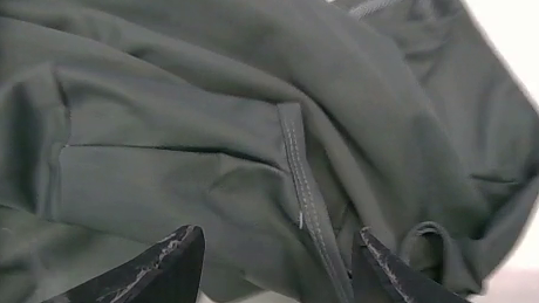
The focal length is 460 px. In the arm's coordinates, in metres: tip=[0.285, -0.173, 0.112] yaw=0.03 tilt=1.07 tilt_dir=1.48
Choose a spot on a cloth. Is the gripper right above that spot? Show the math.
Cloth: at (132, 80)
Going straight down, the gripper lands at: (246, 249)
Gap right in the picture ≈ -0.057 m
Gap up in the picture ≈ 0.081 m
Picture right, in the arm's axes = (cos(yaw), sin(yaw)) = (cos(0.03), sin(0.03)) = (1.000, 0.030)
Picture up, in the arm's axes = (-sin(yaw), cos(yaw)) = (-0.030, 1.000)
Move = gap right · picture right + gap up · picture up = -0.057 · (1.000, 0.030) + 0.081 · (-0.030, 1.000) = (-0.059, 0.079) m
Goal = tip + move = (0.285, -0.173) + (-0.059, 0.079) = (0.226, -0.094) m
Length of the move = √((-0.059)² + 0.079²) = 0.099 m
Lined up (within 0.02 m)? 0.099 ≥ 0.02, so no
